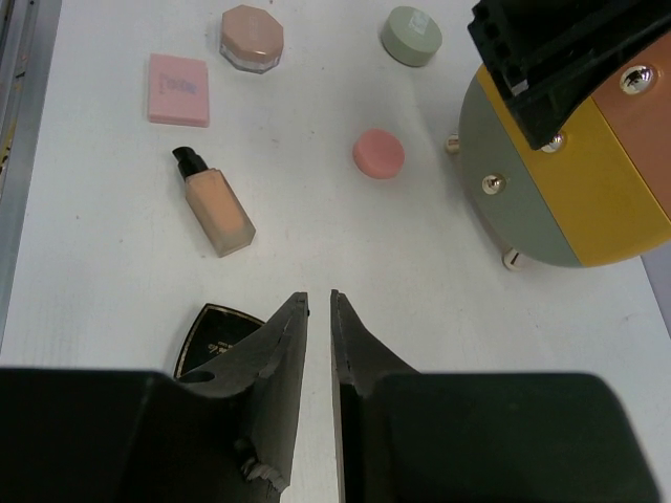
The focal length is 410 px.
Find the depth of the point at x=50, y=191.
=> Approx. 328 mm.
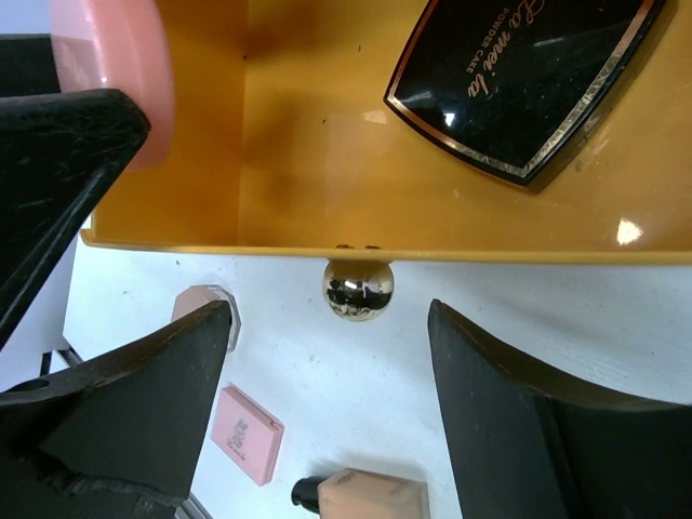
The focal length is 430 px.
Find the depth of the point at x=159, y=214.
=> Approx. 188 mm.
